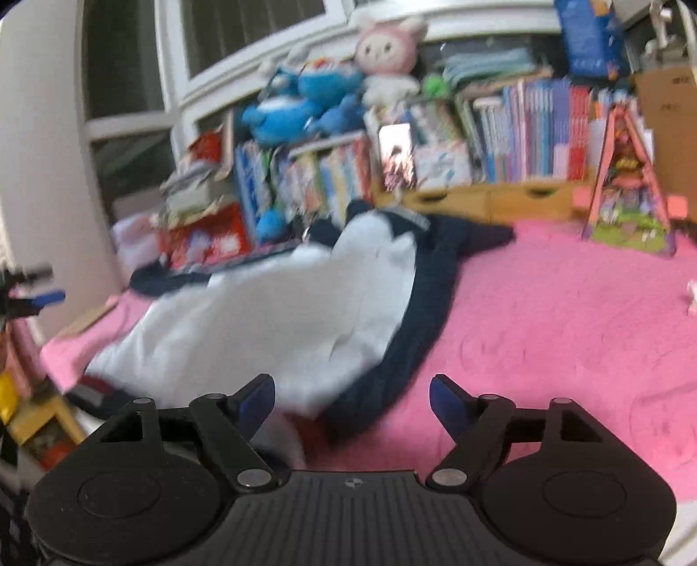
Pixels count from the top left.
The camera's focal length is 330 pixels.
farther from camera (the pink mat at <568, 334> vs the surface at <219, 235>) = The surface at <219, 235>
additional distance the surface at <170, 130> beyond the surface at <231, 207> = 18.9 cm
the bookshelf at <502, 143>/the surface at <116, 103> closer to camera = The bookshelf at <502, 143>
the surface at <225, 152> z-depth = 78.4 cm
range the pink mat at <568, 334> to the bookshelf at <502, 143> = 48.3 cm
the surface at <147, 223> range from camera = 91.5 cm
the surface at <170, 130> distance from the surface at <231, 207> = 54.4 cm
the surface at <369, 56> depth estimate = 66.7 cm
